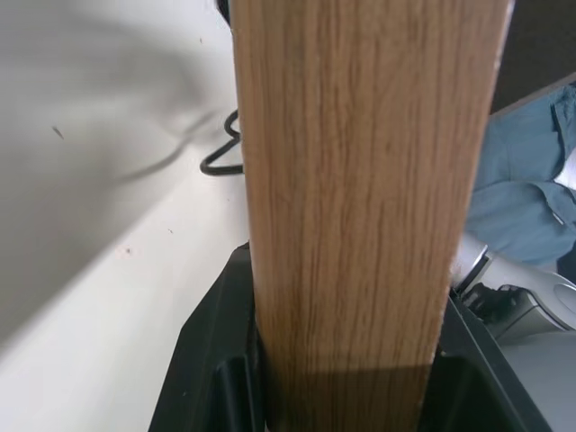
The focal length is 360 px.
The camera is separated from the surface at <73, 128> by 172 mm.
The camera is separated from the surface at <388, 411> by 63 mm.
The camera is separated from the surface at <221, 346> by 60 mm.
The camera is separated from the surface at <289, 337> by 60 mm.
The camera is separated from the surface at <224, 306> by 68 mm.
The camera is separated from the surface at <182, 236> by 238 mm.
